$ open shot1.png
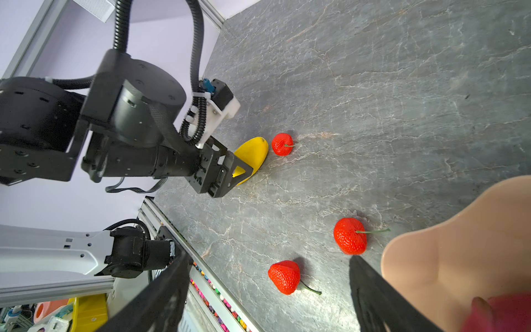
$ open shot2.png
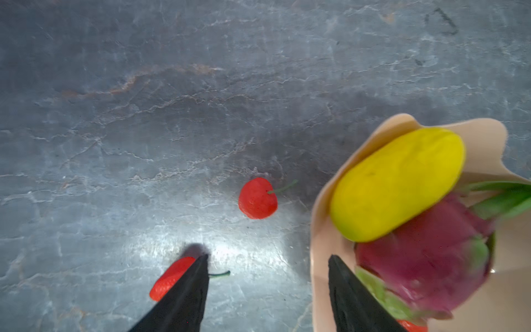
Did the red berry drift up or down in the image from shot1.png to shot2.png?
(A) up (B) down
(B) down
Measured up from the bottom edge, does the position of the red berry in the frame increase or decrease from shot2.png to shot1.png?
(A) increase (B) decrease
(A) increase
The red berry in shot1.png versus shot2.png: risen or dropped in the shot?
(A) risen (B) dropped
(A) risen
